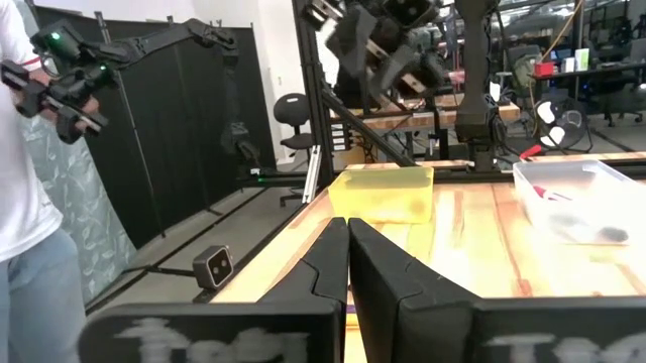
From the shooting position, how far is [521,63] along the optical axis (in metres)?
3.43

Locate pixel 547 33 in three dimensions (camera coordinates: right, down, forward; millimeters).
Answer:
(2385, -1574, 3440)

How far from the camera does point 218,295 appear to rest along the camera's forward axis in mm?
445

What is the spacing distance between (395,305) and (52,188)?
2.17 metres

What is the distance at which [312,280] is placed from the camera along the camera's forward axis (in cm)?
6.6

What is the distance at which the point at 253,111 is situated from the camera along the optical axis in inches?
136.95

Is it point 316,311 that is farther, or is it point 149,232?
point 149,232

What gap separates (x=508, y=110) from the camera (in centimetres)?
139.4

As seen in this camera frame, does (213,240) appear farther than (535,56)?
No

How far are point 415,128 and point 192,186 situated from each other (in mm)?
1947

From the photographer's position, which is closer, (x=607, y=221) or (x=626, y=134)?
(x=607, y=221)

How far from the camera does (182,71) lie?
267.4 centimetres

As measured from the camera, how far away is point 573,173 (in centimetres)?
59.1

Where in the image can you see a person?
(25, 171)

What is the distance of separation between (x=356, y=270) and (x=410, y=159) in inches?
26.50

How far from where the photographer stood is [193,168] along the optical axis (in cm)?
278.2

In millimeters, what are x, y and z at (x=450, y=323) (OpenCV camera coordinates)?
(17, 19, 43)

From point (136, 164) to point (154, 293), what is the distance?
96.2cm
